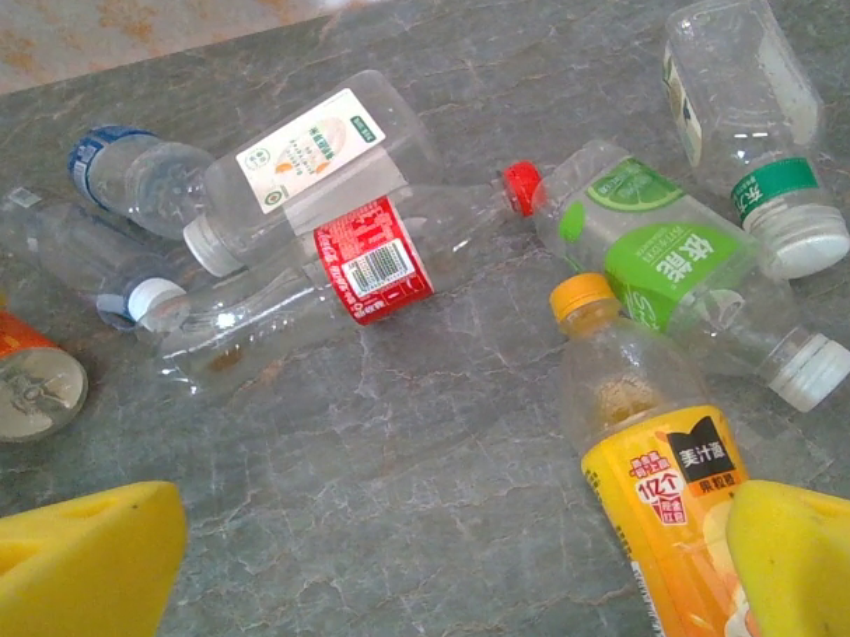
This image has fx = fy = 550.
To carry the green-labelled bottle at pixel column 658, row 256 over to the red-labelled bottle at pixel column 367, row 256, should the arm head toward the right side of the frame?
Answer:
No
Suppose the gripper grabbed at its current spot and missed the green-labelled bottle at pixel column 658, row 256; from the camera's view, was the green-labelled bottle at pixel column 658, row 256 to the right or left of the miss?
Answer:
Right
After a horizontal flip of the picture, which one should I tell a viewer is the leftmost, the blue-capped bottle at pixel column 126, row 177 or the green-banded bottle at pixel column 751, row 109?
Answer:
The green-banded bottle
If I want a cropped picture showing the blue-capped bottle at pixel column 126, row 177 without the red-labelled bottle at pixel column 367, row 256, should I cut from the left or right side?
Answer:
Right
